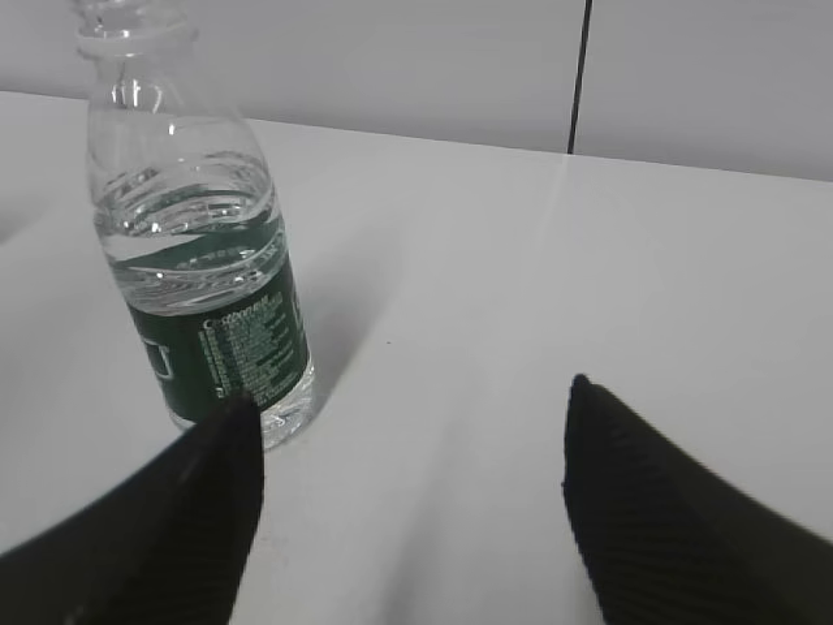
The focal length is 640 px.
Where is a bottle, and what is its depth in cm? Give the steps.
Location: (207, 261)
Edge pixels: (100, 242), (278, 198)
Apparent span = sqrt((278 - 100)^2 + (242 - 198)^2) = 183 px
Physical span ≈ 5.7 cm
Distance = focal length * physical span / apparent span = 640 * 5.7 / 183 = 19.9 cm
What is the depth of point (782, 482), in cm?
24.3
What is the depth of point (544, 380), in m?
0.29
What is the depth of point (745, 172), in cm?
46.3
